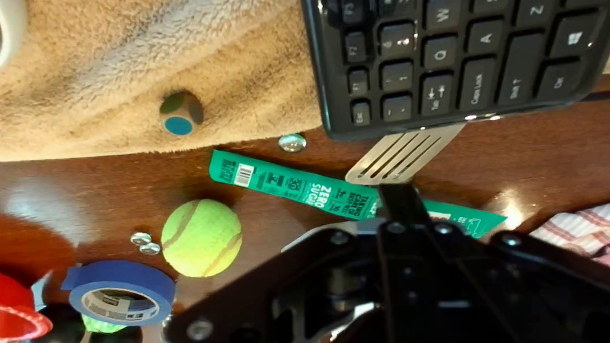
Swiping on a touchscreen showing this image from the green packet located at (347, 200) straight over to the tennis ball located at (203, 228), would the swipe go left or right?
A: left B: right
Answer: A: left
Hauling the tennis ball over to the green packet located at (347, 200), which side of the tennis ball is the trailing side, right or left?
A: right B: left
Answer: B: left
